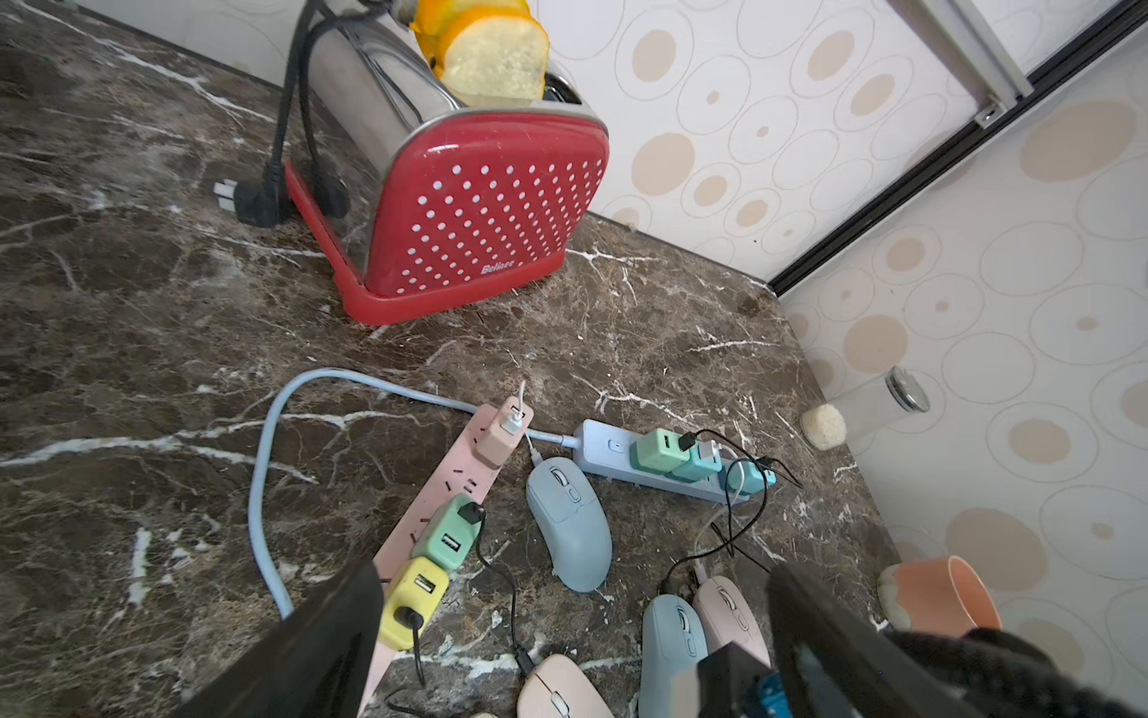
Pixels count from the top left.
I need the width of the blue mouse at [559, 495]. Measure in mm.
About 56 mm
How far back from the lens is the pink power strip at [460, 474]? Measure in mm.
About 322 mm
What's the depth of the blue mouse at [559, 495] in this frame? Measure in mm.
About 353 mm
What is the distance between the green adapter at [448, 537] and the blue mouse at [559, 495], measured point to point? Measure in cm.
About 12.1 cm
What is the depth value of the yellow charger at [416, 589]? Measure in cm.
About 23.1 cm
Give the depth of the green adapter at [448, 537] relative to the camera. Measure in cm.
About 25.3 cm
